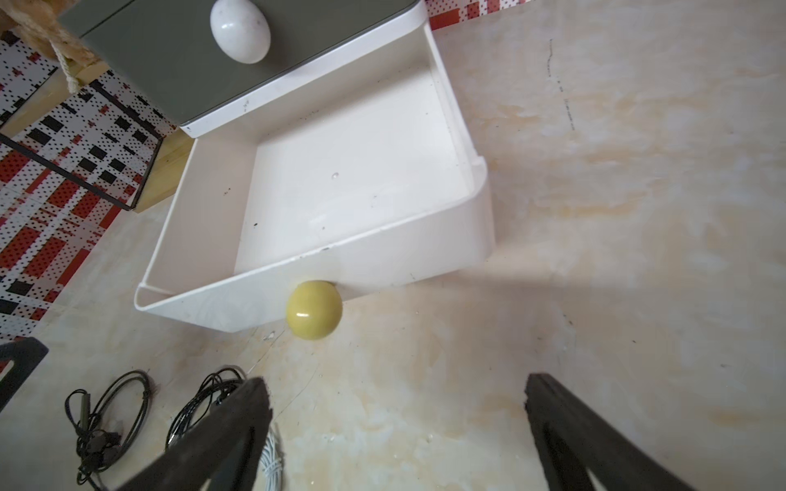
**Is the round white knob located at [238, 24] beyond a 30 cm straight-line reach from the fingertips of the gripper? Write 1 for yes and 0 for no.**
0

**Relative to the gripper, is the yellow knob located at [315, 309] on the left side? Write 1 for yes and 0 for no.**
1

**If someone slid the round white knob located at [238, 24] over to the yellow knob located at [315, 309], would it travel up or down in the frame?**
down

